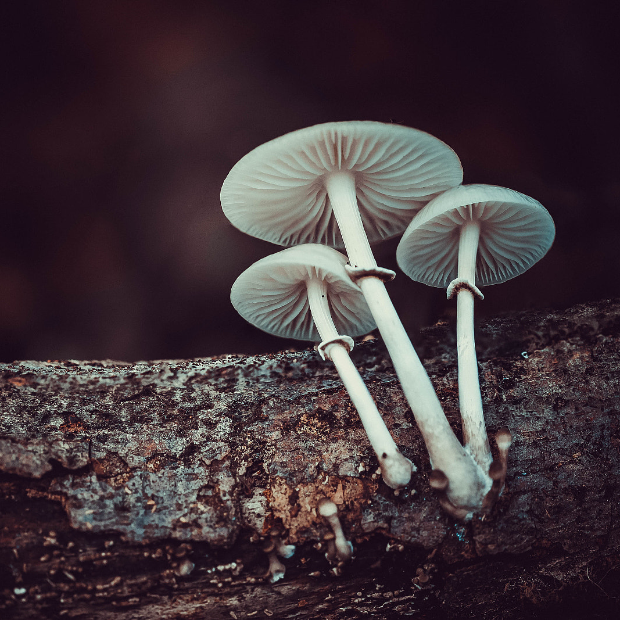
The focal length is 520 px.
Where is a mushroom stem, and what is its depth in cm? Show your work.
Location: (403, 352)
Edges: (328, 176), (470, 506)
Size in the image = √((470 - 328)² + (506 - 176)²) = 359 px
True size ≈ 6.6 cm
Depth = focal length × true size / size in the image = 520 × 6.6 / 359 = 9.6 cm
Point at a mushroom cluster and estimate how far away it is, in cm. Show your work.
Location: (352, 285)
Edges: (310, 129), (497, 494)
Size in the image = √((497 - 310)² + (494 - 129)²) = 410 px
True size ≈ 8.3 cm
Depth = focal length × true size / size in the image = 520 × 8.3 / 410 = 10.5 cm
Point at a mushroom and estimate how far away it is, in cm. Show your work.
Location: (355, 215)
Edges: (307, 129), (480, 503)
Size in the image = √((480 - 307)² + (503 - 129)²) = 412 px
True size ≈ 8.1 cm
Depth = focal length × true size / size in the image = 520 × 8.1 / 412 = 10.2 cm
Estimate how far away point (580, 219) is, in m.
0.130
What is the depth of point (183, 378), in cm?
10.3
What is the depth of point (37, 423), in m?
0.099
